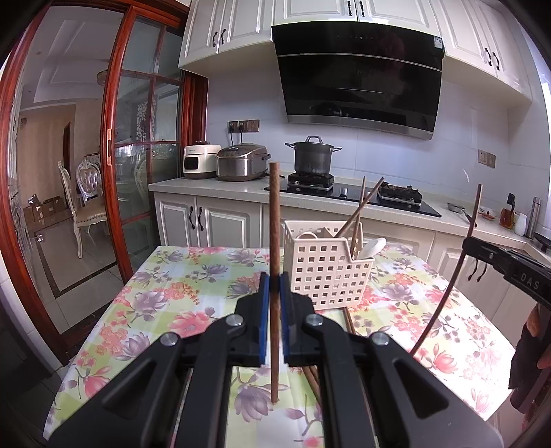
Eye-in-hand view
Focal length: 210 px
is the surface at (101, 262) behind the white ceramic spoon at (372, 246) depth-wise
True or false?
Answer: True
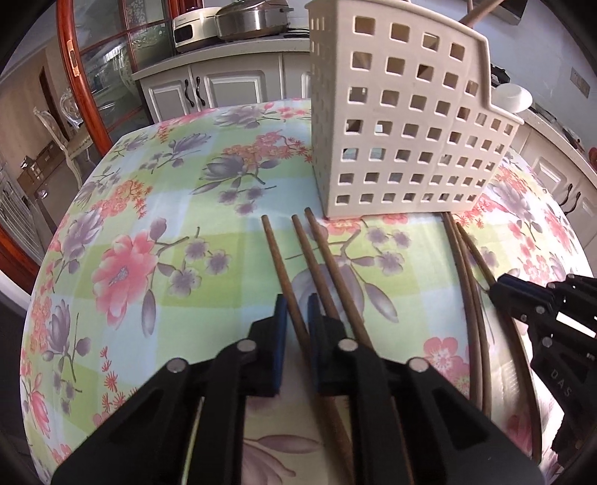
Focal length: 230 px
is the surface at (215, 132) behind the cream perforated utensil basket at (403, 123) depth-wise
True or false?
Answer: True
